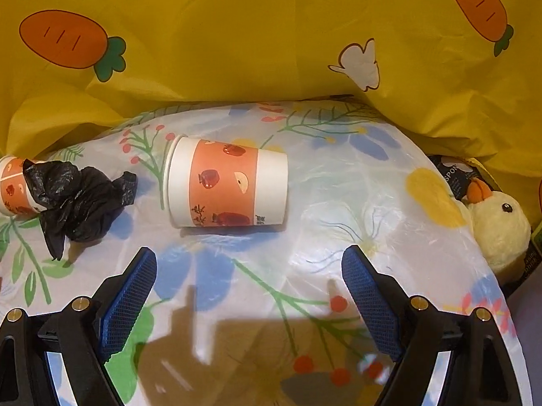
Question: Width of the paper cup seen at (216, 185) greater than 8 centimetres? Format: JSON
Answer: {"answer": false}

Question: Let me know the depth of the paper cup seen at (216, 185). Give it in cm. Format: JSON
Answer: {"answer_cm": 16.5}

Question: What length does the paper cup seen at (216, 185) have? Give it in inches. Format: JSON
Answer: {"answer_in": 3.2}

